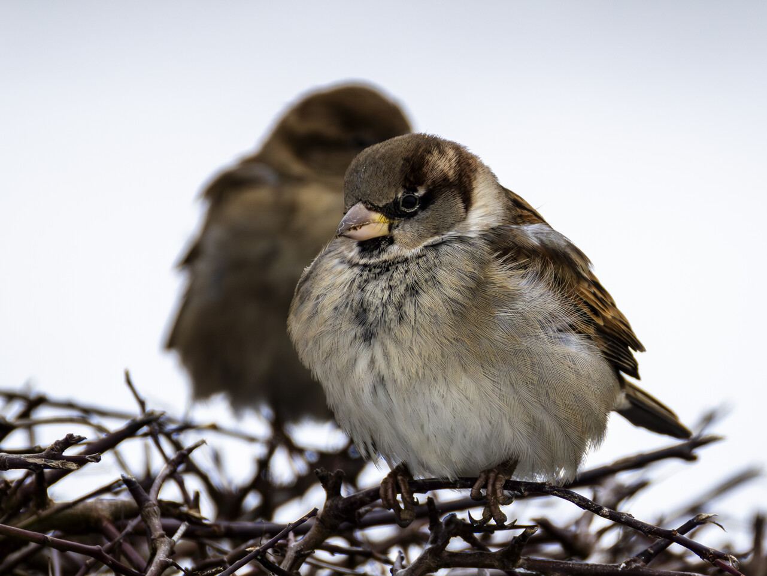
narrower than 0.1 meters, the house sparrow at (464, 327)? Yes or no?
Yes.

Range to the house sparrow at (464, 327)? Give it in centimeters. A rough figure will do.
Roughly 35 centimeters from the viewpoint.

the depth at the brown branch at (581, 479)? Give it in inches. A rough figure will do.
Its depth is about 14 inches.

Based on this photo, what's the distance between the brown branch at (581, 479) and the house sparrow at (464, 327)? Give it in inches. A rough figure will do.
It comes to 2 inches.

